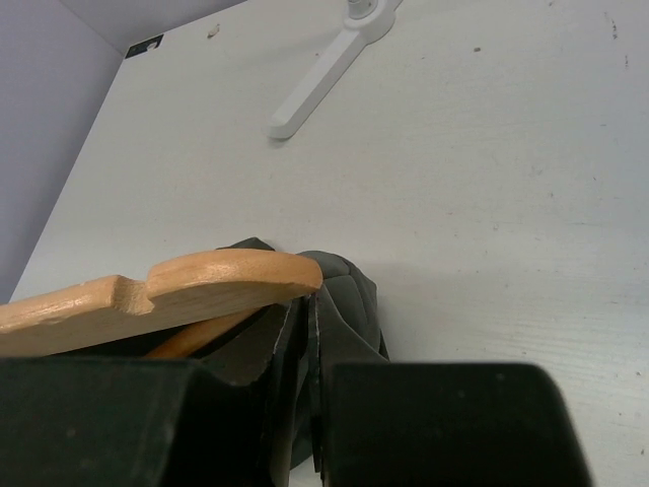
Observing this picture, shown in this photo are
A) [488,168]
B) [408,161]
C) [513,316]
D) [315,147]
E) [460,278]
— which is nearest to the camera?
[513,316]

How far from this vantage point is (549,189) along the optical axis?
309 millimetres

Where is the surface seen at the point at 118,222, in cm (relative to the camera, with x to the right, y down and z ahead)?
(-30.8, -4.0, 58.7)

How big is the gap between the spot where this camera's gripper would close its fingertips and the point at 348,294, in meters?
0.095

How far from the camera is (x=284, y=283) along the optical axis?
0.370 feet

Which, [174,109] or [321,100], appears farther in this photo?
[174,109]

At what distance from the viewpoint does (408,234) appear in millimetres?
353

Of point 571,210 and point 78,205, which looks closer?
point 571,210

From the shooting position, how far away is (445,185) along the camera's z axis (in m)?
0.353

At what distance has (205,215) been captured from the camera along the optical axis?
1.626ft

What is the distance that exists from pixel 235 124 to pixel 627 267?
0.464 meters

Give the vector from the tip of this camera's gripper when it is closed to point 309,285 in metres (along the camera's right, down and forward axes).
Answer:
(0.002, -0.006, -0.029)

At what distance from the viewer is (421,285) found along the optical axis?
0.330 m

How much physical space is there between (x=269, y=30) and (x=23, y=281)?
1.875 feet

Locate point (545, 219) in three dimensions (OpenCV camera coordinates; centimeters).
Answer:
(16.9, -2.3, 30.2)

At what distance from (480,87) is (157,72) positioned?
58.9 cm

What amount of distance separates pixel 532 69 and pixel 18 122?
31.56 inches

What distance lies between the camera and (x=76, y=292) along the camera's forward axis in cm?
11.4

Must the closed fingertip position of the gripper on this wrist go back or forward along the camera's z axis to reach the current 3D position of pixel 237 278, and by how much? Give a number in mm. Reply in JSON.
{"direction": "back", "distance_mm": 42}

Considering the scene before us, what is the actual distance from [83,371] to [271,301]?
94 millimetres

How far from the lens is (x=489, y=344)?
288 millimetres

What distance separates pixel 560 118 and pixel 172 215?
0.451 metres

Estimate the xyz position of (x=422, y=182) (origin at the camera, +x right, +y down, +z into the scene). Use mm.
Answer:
(90, -62, 366)

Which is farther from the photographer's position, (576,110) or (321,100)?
(321,100)

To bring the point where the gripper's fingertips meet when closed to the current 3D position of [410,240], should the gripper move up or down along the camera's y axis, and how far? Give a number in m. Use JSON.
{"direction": "up", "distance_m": 0.024}

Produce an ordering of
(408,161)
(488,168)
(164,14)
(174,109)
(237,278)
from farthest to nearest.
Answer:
(164,14) > (174,109) > (408,161) > (488,168) > (237,278)

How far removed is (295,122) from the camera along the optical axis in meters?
0.467
